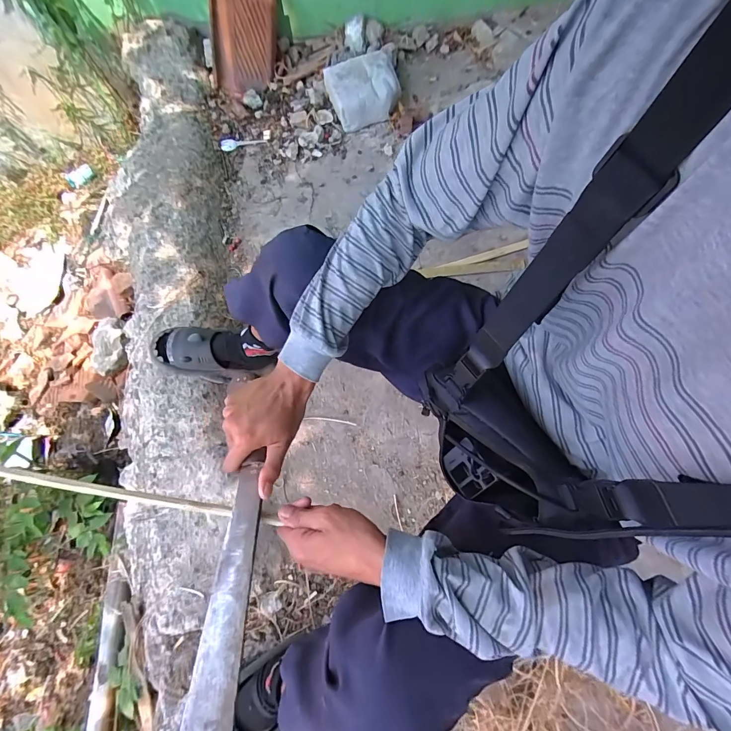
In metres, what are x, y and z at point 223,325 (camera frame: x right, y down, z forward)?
(-0.397, -0.113, 1.017)

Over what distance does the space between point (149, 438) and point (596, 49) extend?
101.4cm

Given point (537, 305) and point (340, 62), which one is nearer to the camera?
point (537, 305)

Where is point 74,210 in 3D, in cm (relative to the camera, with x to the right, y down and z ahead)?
(-138.3, -73.6, 173.1)

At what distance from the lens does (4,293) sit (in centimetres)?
173.6

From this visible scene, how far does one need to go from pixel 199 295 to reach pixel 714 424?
1.072m

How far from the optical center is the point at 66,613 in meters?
1.231

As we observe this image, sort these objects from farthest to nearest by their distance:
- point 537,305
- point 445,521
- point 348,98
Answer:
point 348,98 > point 445,521 > point 537,305

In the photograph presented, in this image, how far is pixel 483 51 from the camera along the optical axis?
1373mm

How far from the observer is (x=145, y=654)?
818mm

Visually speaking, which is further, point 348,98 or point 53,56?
point 53,56

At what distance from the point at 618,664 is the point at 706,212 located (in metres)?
0.360

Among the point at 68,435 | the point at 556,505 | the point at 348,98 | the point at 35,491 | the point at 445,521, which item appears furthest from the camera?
the point at 68,435

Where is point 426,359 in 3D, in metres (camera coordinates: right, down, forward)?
(0.098, -0.010, 0.582)

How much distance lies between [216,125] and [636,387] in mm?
1521

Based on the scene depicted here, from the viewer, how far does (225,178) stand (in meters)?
1.243

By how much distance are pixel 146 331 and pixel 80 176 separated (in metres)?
1.344

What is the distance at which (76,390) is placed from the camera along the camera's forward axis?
1.396 meters

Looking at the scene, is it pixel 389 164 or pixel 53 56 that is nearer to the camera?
pixel 389 164

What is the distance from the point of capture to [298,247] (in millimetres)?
490

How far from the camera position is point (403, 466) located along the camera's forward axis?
2.992 feet

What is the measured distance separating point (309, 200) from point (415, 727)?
1267 mm

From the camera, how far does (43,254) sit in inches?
72.43
